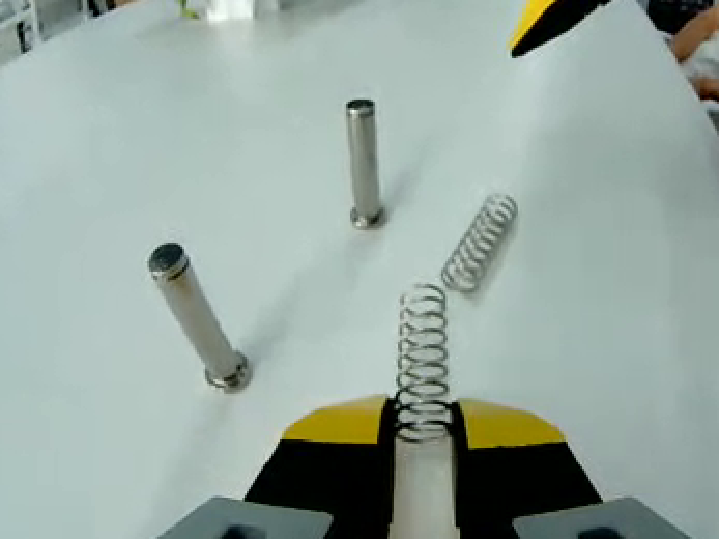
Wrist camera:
foreground pick, the spot at pixel x=471, y=220 vs the spot at pixel x=477, y=270: the spot at pixel x=477, y=270
the spot at pixel x=626, y=293 distance from lens: 6.3 inches
the spot at pixel x=162, y=332 distance to camera: 6.6 inches
the spot at pixel x=662, y=171 camera depth: 8.6 inches
3D dist the spot at pixel x=699, y=88 to the spot at pixel x=471, y=220: 35.2 inches
sensor-to-spot at pixel x=284, y=112 distance: 11.7 inches
the spot at pixel x=699, y=88 depth value: 26.6 inches
